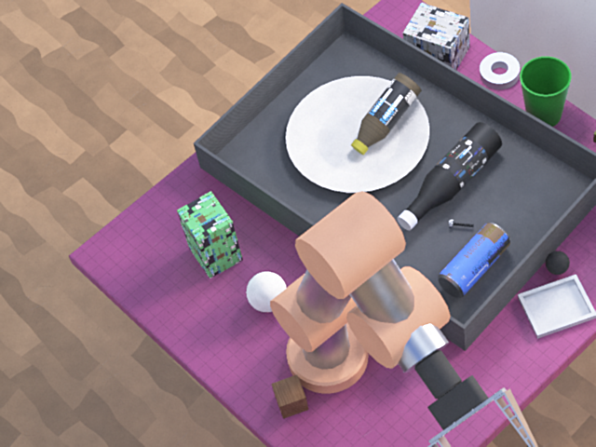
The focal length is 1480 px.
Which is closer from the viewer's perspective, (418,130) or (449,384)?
(449,384)

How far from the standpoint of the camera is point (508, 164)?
258.3 cm

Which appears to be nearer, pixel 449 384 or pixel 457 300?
pixel 449 384

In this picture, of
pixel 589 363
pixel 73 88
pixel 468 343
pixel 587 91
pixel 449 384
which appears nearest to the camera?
pixel 449 384

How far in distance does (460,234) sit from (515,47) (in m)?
0.71

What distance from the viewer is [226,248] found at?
2487 millimetres

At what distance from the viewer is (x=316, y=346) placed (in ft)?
7.38

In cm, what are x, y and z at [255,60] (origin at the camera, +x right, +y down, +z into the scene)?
(-10.9, -41.9, 382.2)

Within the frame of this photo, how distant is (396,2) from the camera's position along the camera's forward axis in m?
2.82

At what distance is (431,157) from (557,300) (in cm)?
35.7

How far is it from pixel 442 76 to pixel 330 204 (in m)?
0.32

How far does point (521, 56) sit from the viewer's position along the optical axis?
3.09m

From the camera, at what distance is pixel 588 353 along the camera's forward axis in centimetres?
326.1

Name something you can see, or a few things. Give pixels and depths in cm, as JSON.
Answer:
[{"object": "box", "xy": [440, 33], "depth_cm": 265.6}, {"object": "tray", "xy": [557, 306], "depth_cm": 242.0}]

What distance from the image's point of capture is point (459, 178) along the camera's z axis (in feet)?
8.27

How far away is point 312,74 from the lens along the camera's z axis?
274.3 centimetres

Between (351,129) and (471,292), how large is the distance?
1.306 ft

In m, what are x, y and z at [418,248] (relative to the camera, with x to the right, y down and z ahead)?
(0.204, 0.042, 2.511)
